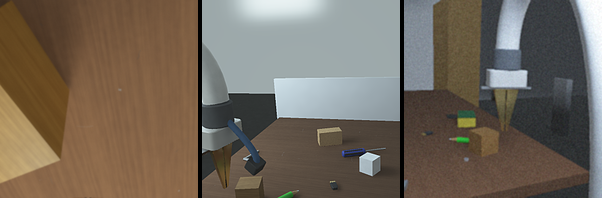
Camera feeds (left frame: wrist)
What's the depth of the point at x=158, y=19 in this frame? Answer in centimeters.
12.5 centimeters
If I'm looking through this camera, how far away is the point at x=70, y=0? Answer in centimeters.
11.9 centimeters
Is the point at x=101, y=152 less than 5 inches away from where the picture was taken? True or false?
False
